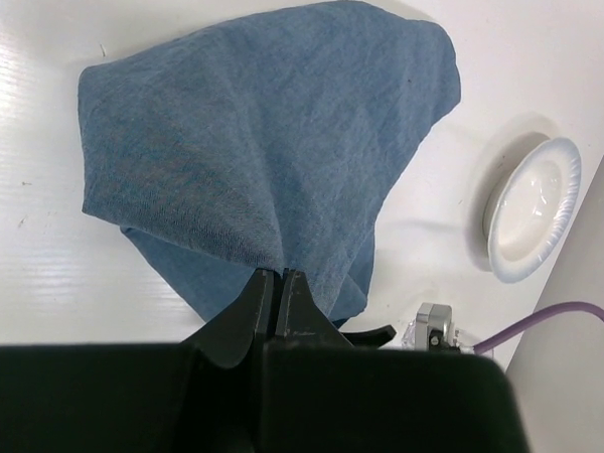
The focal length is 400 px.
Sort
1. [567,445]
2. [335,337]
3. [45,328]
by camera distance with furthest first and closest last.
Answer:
[567,445], [45,328], [335,337]

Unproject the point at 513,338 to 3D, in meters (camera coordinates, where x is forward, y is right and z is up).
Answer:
(0.760, 0.409, -0.217)

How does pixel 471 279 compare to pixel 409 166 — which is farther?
pixel 471 279

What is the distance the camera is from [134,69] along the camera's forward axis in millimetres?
225

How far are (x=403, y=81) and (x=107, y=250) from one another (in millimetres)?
275

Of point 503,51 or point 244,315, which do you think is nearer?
point 244,315

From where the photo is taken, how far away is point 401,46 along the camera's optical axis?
0.334m

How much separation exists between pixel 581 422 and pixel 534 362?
12.1 centimetres

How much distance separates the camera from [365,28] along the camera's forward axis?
0.310 meters

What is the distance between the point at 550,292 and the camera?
0.794 m

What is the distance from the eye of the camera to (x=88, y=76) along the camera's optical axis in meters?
0.229

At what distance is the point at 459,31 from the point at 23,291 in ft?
1.447

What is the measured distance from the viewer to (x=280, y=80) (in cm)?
27.4

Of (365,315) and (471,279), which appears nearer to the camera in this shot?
(365,315)

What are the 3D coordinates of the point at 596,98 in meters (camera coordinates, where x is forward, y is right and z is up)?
(0.600, 0.443, 0.193)

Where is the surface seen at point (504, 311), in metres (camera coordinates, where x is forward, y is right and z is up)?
(0.684, 0.351, -0.147)

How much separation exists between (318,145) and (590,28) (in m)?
0.478

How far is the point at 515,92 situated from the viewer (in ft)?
1.586

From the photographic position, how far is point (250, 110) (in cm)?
25.7

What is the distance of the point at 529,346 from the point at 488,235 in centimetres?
42.1

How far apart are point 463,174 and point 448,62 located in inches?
5.66

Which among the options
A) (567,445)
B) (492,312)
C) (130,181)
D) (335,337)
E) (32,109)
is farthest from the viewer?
(567,445)

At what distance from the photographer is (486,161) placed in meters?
0.499
